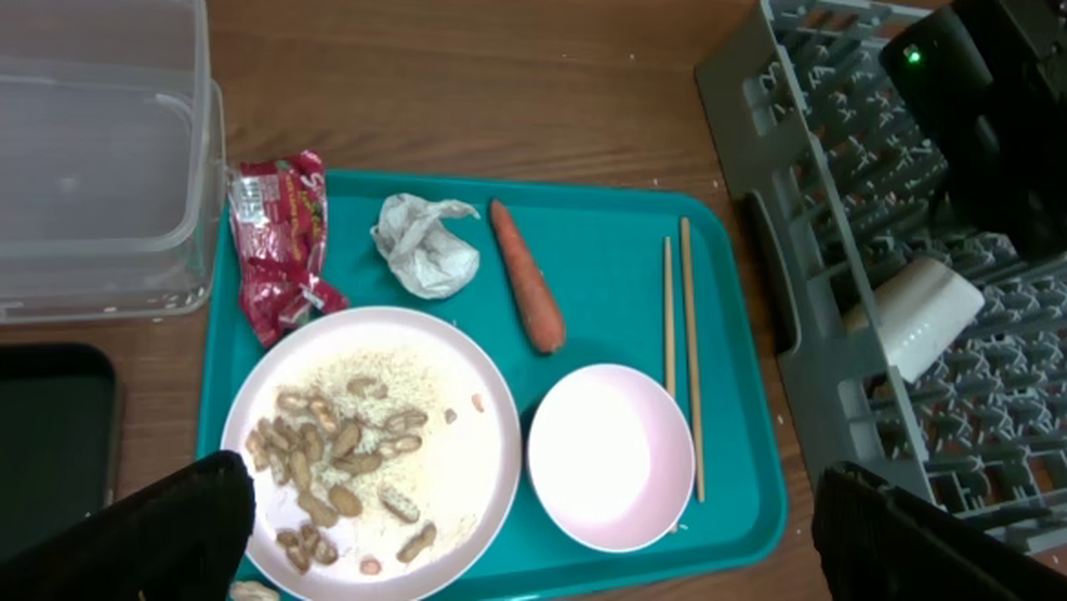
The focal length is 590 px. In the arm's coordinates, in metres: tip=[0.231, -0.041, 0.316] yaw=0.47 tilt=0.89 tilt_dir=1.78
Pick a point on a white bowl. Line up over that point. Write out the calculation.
White bowl: pixel (612, 452)
Going straight down, the gripper lands at: (380, 510)
Error right in the image ≈ 0.160 m
Error up in the image ≈ 0.042 m
Image right, in the arm's axes = (cos(yaw), sin(yaw)) = (cos(0.47), sin(0.47)) = (0.892, 0.453)
Image up, in the arm's axes = (-sin(yaw), cos(yaw)) = (-0.453, 0.892)
Move = error right × image right + error up × image up = 0.160 × (0.892, 0.453) + 0.042 × (-0.453, 0.892) = (0.124, 0.110) m
Goal = tip + move = (0.231, -0.041) + (0.124, 0.110) = (0.355, 0.069) m
Length of the move = √(0.124² + 0.110²) = 0.166 m
Lined up to begin with (within 0.02 m)? 0.166 ≥ 0.02, so no
